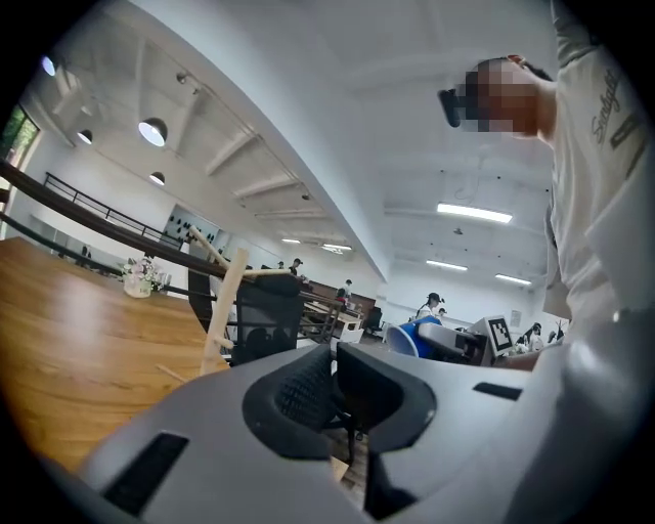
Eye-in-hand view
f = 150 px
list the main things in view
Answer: A wooden tabletop, a pegged wooden stand, flowers in a white pot, a black mesh chair, a blue and white cup-like object, ceiling lights, dark gripper jaws and several people.
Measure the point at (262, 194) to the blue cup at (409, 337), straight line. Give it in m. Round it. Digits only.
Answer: 6.2
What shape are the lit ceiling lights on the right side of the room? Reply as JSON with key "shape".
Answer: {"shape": "long rectangle"}
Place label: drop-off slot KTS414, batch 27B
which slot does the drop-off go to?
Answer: It goes to slot KTS414.
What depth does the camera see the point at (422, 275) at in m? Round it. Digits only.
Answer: 5.3
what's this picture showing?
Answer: A fisheye wrist or gripper view of a large white room, with a wooden tabletop and a wooden rack on the left and a person with a blurred face on the right.
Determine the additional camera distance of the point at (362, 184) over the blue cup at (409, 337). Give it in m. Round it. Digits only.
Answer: 2.3
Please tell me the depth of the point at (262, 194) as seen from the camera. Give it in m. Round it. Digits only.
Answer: 5.2
